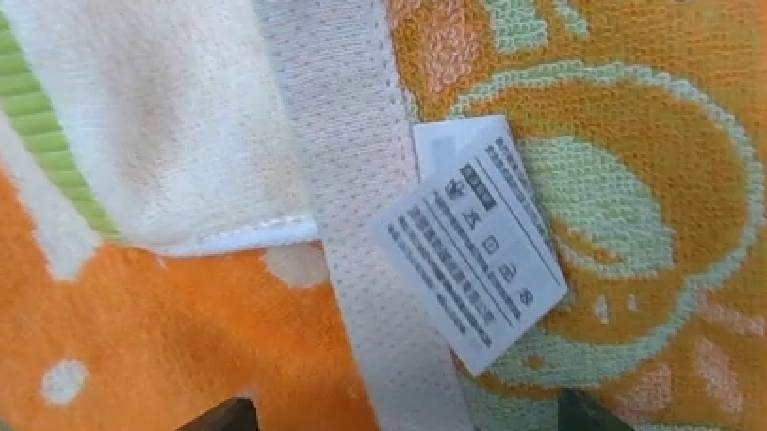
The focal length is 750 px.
**Question:** How wide should I open the fingers to get around the white barcode label at 468,236 in mm? Roughly is fine. Say it as you would aloud.
**Answer:** Twenty-eight millimetres

**Question:** What distance is there between the towel at 115,102 and the white barcode label at 468,236 in mm? Roughly is fine. Say it as you would aloud.
**Answer:** Seventy-five millimetres

**Question:** Let me know the length of the white barcode label at 468,236. I need it in mm. Roughly is fine. Say it as you would aloud.
**Answer:** Forty-five millimetres

**Question:** Could you estimate how far the white barcode label at 468,236 is from the camera in mm? Roughly is fine. Say it as you would aloud.
**Answer:** One hundred thirty-nine millimetres

